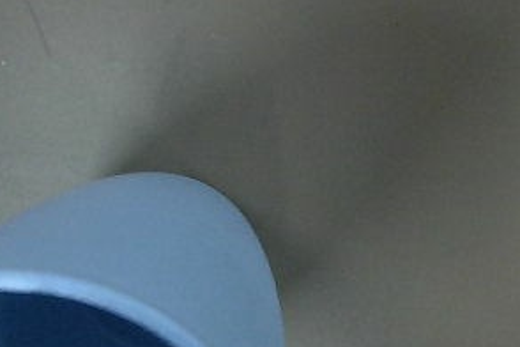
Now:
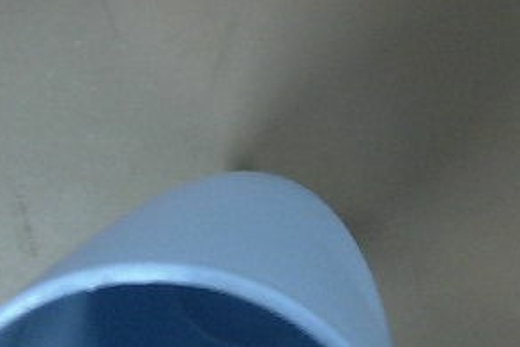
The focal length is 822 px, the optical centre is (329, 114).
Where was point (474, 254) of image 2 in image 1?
[453, 300]
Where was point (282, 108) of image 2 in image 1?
[236, 136]
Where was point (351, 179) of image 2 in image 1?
[314, 216]
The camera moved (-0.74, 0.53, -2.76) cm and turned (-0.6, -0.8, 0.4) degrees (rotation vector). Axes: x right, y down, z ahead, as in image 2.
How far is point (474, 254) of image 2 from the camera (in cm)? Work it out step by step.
Same point in image 1: (453, 300)
Lens distortion: small
Corrected for the turn = (453, 300) rotated by (0.6, 0.8, -0.4) degrees = (466, 290)
Disparity in y = 290 − 254 = 36 px
Pixels from centre = 290 − 114 = 176 px
Depth = (focal length × move down − pixels from centre × move ahead) ÷ disparity = (822 × 0.53 − 176 × (-2.76)) ÷ 36 = (435.66 − (-485.76)) ÷ 36 = 921.42 ÷ 36 = 25.6 cm
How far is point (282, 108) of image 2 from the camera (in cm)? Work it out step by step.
Same point in image 1: (236, 136)
Lens distortion: small
Corrected for the turn = (236, 136) rotated by (0.6, 0.8, -0.4) degrees = (248, 128)
Disparity in x = 248 − 282 = -34 px
Pixels from centre = 248 − 329 = -81 px
Depth = (focal length × move right − pixels from centre × move ahead) ÷ disparity = (822 × (-0.74) − (-81) × (-2.76)) ÷ (-34) = (-608.28 − 223.56) ÷ (-34) = -831.84 ÷ (-34) = 24.5 cm
